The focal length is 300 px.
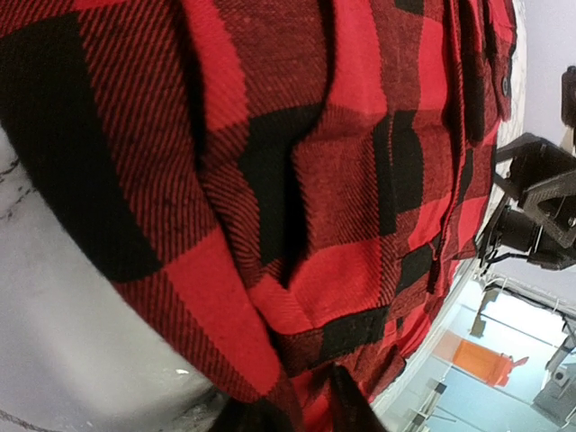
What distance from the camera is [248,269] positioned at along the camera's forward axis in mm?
58

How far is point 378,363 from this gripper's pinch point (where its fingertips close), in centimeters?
7.3

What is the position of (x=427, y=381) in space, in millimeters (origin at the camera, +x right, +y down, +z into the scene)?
(217, 258, 415)

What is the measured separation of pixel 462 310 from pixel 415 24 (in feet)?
1.477

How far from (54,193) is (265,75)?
3.9 centimetres

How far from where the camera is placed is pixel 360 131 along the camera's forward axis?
0.070m

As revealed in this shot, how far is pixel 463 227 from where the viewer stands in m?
0.195

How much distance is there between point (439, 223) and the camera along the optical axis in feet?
0.407

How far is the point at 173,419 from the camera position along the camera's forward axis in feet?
0.239

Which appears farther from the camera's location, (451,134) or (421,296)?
(421,296)

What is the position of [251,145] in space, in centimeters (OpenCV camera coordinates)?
(-0.7, -1.3, 5.1)

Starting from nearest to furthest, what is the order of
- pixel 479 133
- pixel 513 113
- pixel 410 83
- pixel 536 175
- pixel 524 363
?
pixel 410 83
pixel 479 133
pixel 536 175
pixel 513 113
pixel 524 363

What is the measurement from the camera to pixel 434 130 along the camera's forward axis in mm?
105

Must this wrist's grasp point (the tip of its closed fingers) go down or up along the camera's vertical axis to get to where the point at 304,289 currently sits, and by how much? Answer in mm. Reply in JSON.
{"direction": "up", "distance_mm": 37}

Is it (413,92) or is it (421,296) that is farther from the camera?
(421,296)

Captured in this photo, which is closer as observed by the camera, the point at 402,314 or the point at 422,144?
the point at 422,144

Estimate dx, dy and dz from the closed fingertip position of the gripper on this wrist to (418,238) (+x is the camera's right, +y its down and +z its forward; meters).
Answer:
(0.049, -0.046, 0.020)

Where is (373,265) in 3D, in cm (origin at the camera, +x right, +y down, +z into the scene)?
(2.2, 1.2, 8.1)

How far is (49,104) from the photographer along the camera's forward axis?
32 mm

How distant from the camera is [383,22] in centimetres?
6.8

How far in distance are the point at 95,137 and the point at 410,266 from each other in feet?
0.371

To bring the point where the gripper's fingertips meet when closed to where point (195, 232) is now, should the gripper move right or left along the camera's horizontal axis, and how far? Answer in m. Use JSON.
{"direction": "left", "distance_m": 0.017}

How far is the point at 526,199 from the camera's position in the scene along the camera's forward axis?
175mm

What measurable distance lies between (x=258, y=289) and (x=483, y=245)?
1.349 ft

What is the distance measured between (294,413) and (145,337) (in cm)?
5.0

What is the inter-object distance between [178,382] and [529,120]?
67.3cm

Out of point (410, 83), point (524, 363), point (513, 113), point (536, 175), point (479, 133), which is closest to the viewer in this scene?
point (410, 83)
